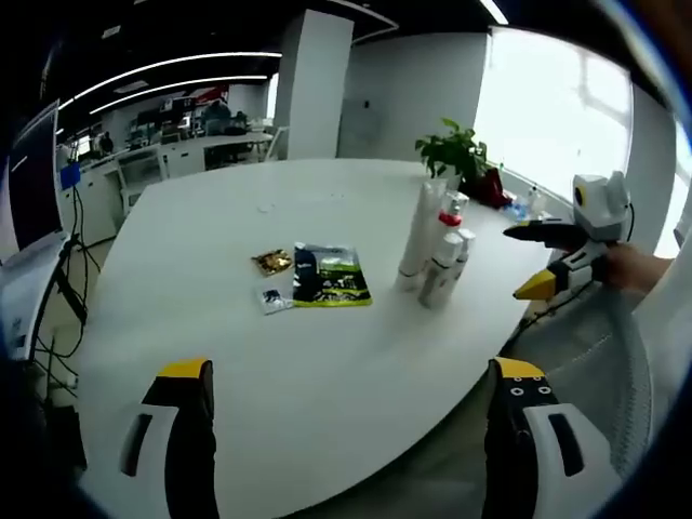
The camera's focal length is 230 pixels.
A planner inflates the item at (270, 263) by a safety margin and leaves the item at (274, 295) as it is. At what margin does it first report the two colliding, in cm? 1.1
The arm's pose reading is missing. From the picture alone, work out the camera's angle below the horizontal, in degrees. 35
